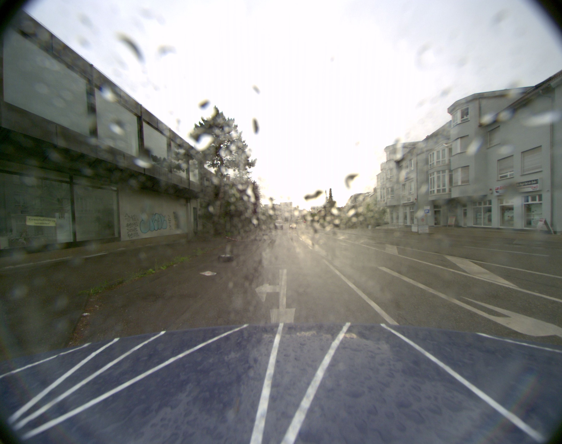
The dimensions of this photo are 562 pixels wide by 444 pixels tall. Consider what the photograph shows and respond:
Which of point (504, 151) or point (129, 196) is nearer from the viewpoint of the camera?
point (129, 196)

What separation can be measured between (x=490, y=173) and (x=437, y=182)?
4.24 m

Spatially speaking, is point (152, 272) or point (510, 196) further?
point (510, 196)

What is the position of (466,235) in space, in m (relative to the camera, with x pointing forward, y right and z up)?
(15.47, 14.50, -0.86)

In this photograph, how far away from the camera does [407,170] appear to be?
26792 mm

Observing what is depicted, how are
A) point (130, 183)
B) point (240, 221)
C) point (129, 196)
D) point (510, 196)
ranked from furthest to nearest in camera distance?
1. point (240, 221)
2. point (510, 196)
3. point (129, 196)
4. point (130, 183)

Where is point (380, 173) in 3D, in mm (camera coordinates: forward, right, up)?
(32317, 16152, 8326)

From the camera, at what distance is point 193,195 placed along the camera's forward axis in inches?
634

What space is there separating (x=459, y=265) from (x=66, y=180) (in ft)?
48.0

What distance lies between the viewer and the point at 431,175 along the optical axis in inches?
878

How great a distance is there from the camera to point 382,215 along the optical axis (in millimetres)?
39045

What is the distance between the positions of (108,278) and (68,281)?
89 cm

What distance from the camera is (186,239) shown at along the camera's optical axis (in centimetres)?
1686

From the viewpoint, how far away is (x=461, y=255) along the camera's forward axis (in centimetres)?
829

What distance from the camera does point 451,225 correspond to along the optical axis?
22.9 meters

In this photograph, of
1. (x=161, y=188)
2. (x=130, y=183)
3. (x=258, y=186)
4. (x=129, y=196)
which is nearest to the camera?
(x=130, y=183)

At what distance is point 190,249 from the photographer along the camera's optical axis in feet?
38.0

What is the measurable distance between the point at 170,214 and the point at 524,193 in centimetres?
2580

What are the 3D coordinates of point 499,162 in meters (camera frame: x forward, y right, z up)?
(16.49, 18.14, 5.19)

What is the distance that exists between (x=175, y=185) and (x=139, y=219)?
10.1 ft

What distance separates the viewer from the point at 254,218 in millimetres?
34484

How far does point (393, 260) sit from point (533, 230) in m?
14.8
